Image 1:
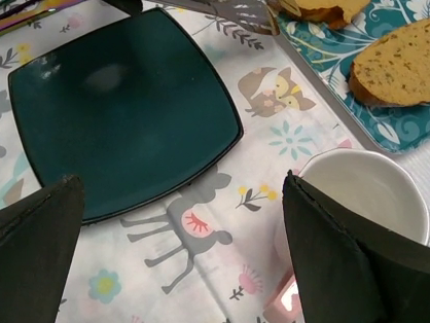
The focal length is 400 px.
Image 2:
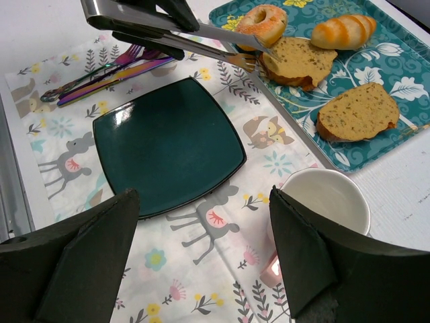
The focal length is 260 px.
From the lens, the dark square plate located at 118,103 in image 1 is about 370 mm away.
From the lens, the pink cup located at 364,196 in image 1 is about 257 mm away.
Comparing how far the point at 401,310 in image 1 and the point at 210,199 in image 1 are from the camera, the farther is the point at 210,199 in image 1.
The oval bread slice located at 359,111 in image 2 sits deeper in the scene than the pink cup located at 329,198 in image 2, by 119 mm.
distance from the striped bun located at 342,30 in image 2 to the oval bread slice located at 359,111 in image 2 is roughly 130 mm
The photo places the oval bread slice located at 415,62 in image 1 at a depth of 372 mm.
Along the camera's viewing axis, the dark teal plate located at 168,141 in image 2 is 374 mm out.
